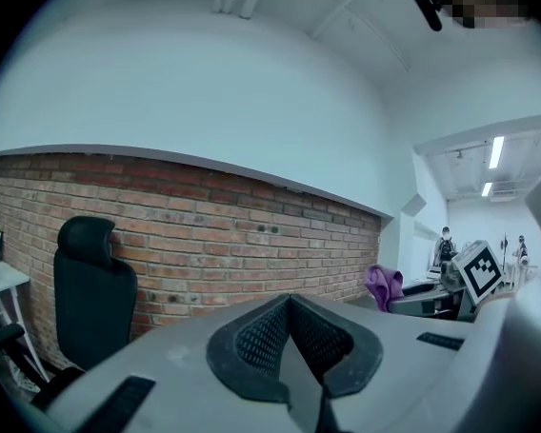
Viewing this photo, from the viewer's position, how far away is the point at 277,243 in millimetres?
721

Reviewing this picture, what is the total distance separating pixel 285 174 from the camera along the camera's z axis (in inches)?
24.14

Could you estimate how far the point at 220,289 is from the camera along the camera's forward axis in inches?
23.51

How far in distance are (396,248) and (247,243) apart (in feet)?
3.945

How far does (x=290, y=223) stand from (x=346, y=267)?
0.562m

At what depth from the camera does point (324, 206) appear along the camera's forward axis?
33.65 inches

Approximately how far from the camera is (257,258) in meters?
0.676

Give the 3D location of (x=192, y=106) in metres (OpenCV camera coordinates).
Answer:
(-0.323, -0.450, 0.479)

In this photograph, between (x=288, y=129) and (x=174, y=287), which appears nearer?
(x=174, y=287)

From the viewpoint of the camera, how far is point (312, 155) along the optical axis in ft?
2.235

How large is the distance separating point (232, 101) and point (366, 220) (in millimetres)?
1192

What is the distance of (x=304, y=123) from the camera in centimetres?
67.9

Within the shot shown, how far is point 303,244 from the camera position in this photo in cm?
78.0

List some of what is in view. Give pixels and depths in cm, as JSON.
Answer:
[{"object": "wall", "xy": [216, 229], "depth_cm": 61.9}]

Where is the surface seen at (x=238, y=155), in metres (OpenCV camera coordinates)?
(-0.127, -0.238, 0.541)

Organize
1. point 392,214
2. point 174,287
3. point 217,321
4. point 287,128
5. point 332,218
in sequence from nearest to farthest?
point 217,321, point 174,287, point 287,128, point 332,218, point 392,214

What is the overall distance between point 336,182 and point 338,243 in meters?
0.411

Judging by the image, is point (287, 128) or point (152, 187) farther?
point (287, 128)
